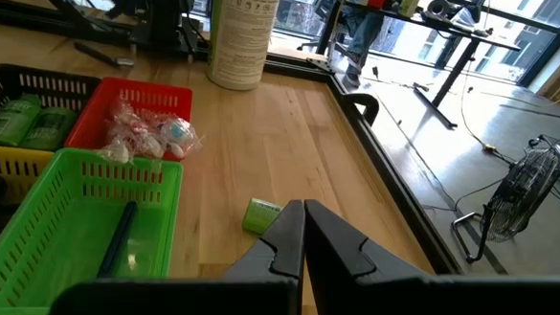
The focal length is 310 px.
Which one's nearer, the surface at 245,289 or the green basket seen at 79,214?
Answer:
surface at 245,289
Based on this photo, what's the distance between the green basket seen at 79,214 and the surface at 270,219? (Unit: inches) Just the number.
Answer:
7.3
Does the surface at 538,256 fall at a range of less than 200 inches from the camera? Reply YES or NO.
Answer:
YES
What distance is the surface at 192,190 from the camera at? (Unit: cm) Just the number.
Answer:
36.3
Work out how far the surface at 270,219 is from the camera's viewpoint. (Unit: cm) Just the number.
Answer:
32.9
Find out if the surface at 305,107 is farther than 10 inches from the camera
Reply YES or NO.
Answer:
YES
